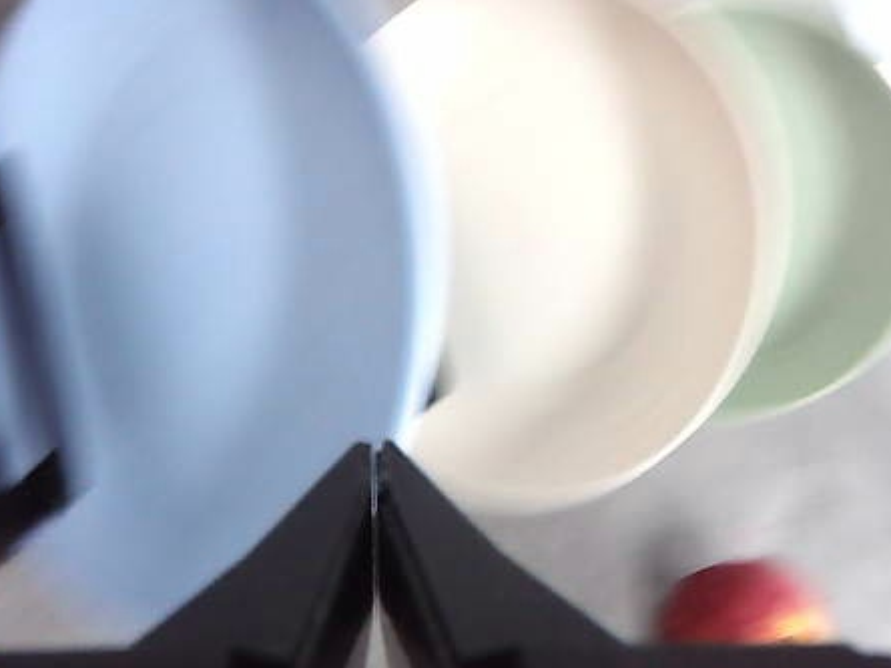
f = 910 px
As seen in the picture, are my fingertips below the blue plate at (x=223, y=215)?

Yes.

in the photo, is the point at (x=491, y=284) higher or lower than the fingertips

The point at (x=491, y=284) is higher in the photo.

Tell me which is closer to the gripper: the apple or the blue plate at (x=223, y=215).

Go with the blue plate.

